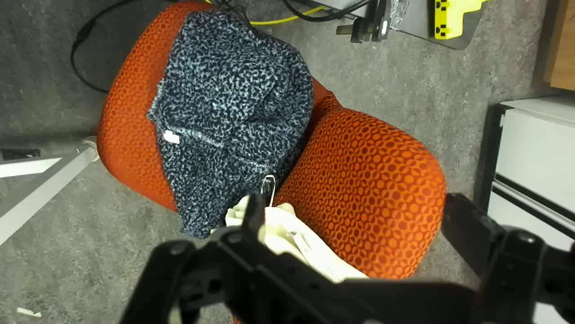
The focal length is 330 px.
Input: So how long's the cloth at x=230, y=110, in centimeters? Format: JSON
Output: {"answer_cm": 51.3}
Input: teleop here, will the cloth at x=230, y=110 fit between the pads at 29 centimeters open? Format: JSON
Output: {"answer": false}
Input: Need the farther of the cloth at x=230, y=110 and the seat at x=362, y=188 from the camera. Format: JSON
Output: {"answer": "cloth"}
